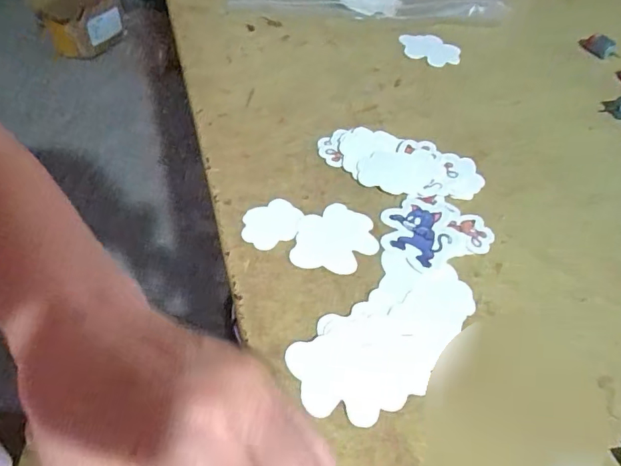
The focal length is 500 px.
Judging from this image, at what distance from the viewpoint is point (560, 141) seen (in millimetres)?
438

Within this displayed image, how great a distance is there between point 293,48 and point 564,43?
30.2 cm

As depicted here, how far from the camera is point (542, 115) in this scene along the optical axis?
461mm

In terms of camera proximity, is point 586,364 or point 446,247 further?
point 446,247

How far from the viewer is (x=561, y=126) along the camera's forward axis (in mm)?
453

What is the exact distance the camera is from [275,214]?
0.352 metres

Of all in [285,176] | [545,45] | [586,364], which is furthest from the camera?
[545,45]

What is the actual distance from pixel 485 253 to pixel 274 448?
229mm

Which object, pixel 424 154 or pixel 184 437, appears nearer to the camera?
pixel 184 437

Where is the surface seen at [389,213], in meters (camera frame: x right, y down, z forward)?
(0.057, -0.014, 0.359)

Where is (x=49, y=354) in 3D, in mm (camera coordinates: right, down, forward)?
(-92, 43, 176)

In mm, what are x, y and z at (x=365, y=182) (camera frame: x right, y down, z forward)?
(42, -38, 378)

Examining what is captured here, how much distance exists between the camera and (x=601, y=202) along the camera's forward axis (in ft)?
1.287

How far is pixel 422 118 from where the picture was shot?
439mm

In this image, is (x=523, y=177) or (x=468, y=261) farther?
(x=523, y=177)

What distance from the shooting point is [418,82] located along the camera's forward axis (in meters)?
0.470

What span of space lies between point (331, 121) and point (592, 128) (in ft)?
0.783

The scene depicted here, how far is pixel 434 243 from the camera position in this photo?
0.343 metres

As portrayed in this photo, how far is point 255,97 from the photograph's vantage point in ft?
1.442

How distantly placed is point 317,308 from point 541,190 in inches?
8.43

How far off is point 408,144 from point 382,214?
7.1 cm

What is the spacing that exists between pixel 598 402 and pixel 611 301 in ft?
0.254

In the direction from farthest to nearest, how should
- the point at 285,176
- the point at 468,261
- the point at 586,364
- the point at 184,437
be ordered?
1. the point at 285,176
2. the point at 468,261
3. the point at 586,364
4. the point at 184,437
